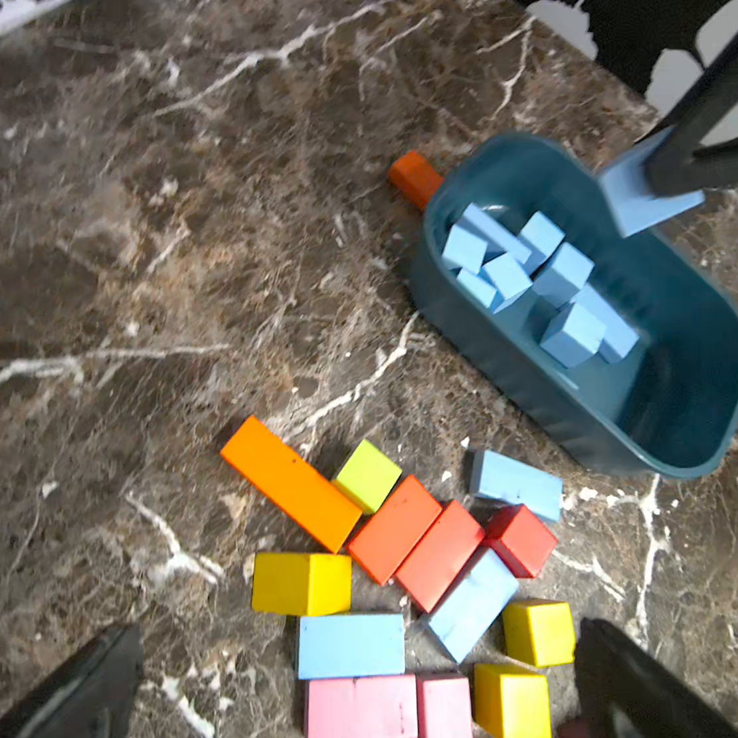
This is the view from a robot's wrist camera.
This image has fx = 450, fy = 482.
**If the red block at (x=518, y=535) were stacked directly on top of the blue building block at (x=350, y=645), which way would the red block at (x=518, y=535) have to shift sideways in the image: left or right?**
left

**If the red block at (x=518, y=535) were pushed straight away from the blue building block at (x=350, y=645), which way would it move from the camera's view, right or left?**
right

